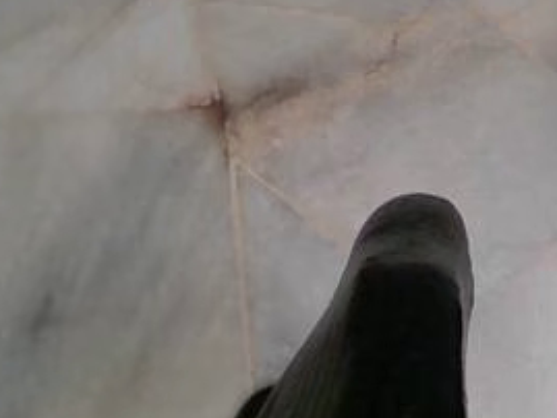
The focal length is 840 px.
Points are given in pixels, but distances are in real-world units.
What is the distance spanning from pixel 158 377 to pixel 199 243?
0.109 m

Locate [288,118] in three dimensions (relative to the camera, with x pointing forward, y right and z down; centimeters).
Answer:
(70.8, 1.1, -7.6)

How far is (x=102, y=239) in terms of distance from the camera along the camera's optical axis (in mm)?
704

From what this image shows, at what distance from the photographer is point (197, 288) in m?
0.690

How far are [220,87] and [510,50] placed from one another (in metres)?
0.253

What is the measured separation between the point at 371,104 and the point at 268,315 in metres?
0.195

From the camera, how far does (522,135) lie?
691mm

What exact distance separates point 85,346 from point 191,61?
248mm

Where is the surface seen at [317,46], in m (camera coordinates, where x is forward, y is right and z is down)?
(0.717, 0.035, -0.140)

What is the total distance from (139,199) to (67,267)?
0.078 m

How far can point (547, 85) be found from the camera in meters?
0.697

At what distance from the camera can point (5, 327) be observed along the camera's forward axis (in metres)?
0.700

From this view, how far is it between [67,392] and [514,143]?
41.2 centimetres

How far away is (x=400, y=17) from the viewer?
716mm

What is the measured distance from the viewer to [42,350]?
694 mm

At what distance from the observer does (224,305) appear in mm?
686

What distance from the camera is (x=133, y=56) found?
72.7 centimetres

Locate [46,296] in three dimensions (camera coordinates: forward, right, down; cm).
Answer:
(70.1, -18.1, 6.9)
